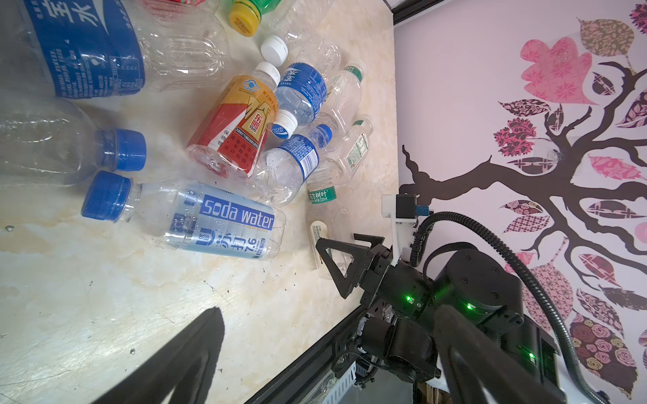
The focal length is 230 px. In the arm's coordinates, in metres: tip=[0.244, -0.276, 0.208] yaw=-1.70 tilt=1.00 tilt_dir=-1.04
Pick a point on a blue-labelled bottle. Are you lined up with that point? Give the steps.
Blue-labelled bottle: at (192, 215)
Going straight down, the gripper lands at: (165, 260)
Gap right in the picture ≈ 0.001 m
Gap up in the picture ≈ 0.040 m
Picture right, in the arm's axes = (cos(yaw), sin(yaw)) = (cos(-1.70), sin(-1.70)) = (-0.129, -0.992)
Picture up, in the arm's axes = (-sin(yaw), cos(yaw)) = (0.992, -0.129)
Move = gap right × picture right + gap up × picture up = 0.001 × (-0.129, -0.992) + 0.040 × (0.992, -0.129) = (0.040, -0.006) m
Goal = tip + move = (0.244, -0.276) + (0.040, -0.006) = (0.284, -0.282) m
Length of the move = √(0.040² + (-0.006)²) = 0.040 m
Lined up (within 0.02 m)? 0.040 ≥ 0.02, so no
